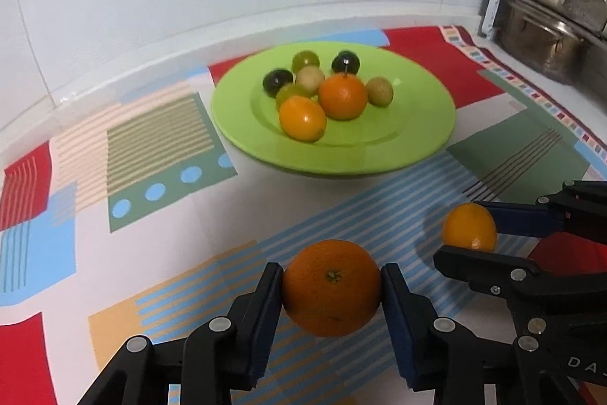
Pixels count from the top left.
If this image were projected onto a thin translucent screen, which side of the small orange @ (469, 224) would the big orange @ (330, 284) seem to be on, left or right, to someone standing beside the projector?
Left.
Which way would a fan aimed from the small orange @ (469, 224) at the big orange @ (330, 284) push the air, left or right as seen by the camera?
Left.
